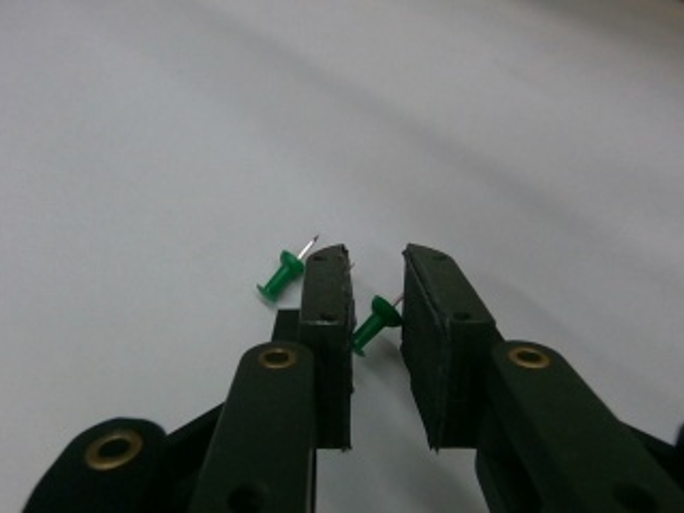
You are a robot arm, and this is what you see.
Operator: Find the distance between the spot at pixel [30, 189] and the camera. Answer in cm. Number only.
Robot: 15
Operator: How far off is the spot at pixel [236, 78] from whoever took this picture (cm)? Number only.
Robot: 17
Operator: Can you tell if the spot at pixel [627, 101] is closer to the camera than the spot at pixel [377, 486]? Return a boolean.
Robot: False
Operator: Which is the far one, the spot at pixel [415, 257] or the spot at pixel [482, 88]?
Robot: spot at pixel [482, 88]
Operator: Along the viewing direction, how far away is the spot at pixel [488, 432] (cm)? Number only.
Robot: 7
